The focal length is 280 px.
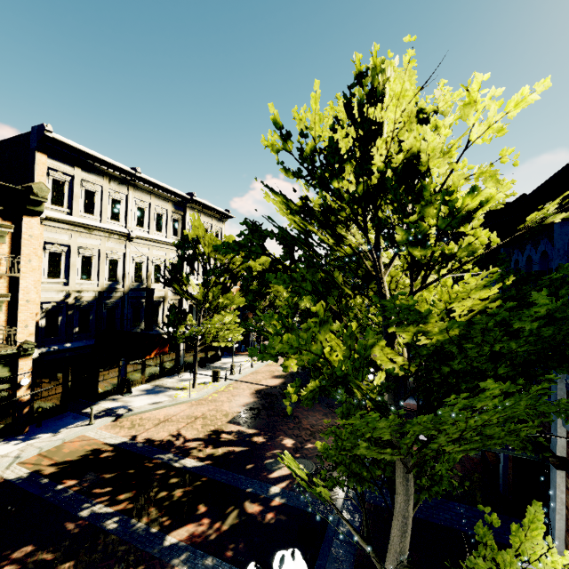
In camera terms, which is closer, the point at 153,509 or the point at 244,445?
the point at 153,509

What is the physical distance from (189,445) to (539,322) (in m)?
13.7

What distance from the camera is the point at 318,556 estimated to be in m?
7.44

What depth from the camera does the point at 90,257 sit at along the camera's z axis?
1641cm

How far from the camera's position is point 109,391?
17547 mm

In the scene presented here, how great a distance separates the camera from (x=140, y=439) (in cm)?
1307

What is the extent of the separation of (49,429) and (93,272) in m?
8.19

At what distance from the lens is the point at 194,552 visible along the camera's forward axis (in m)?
7.59

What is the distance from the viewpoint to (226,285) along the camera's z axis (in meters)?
19.1

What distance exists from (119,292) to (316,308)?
60.1 ft

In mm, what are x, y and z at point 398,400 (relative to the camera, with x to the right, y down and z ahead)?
(1837, 1865, 4574)

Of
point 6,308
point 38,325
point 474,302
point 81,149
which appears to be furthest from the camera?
point 81,149

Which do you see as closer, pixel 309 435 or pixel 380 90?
pixel 380 90

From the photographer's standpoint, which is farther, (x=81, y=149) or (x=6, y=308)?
(x=81, y=149)

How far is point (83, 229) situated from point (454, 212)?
18183 mm

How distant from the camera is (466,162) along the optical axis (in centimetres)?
332

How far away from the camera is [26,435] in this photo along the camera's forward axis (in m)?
12.9

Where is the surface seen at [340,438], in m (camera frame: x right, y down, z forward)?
(1.09, 3.03, 5.59)

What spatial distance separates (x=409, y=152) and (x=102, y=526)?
12.2 m

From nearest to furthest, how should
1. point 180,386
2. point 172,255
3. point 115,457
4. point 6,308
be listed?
point 115,457 < point 6,308 < point 180,386 < point 172,255

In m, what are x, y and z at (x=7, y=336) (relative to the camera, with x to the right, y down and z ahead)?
(-12.28, 2.31, 12.62)

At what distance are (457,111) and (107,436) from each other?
16.9 metres

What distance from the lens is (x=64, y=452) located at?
11.9 meters
